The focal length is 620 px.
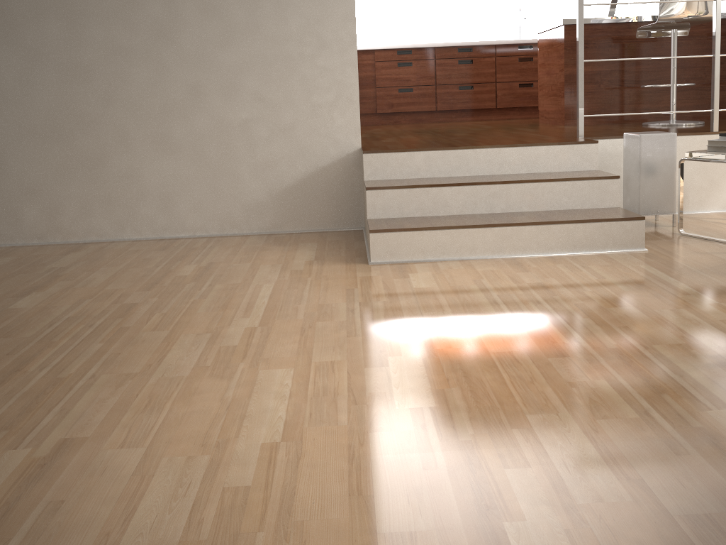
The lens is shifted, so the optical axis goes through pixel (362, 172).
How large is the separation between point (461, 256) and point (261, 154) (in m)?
1.27

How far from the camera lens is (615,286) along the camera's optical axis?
2.24 m

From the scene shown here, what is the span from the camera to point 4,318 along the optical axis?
2174 mm

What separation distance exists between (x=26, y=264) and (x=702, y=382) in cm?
282

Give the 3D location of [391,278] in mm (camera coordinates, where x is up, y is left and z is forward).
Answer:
(-417, -111, 2458)

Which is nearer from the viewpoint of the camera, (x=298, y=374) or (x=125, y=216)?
(x=298, y=374)

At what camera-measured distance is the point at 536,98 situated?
635 cm

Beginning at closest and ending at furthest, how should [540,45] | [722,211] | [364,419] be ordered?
[364,419]
[722,211]
[540,45]

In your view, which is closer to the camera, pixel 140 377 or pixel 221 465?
pixel 221 465

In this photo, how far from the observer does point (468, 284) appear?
7.68ft

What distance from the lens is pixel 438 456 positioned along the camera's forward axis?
122 cm

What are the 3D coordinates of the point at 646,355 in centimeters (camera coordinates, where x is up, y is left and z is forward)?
(-48, -75, 165)

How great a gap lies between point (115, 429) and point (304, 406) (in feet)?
1.38

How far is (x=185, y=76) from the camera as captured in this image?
3308 mm

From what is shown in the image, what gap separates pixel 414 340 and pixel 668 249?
4.92 feet

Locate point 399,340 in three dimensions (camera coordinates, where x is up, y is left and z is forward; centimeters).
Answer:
(-49, -11, 182)

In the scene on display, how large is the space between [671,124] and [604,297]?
249 cm

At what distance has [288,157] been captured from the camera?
11.1ft

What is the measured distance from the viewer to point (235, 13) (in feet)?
10.8

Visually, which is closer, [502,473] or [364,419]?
[502,473]

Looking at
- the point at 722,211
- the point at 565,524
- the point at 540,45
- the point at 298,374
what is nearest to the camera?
the point at 565,524

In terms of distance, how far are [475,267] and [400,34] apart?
471 centimetres

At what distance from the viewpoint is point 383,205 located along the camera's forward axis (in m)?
2.91
